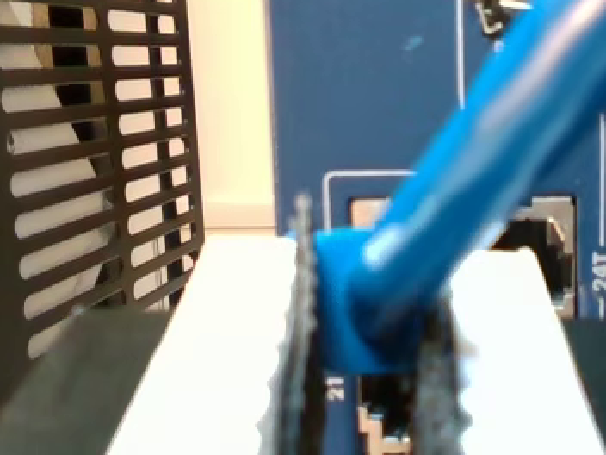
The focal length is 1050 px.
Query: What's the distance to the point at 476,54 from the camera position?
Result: 4.5 inches
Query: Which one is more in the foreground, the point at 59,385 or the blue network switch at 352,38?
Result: the point at 59,385
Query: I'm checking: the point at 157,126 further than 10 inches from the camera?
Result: yes
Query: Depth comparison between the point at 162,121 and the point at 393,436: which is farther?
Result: the point at 162,121
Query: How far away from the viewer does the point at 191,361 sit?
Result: 3.4 inches
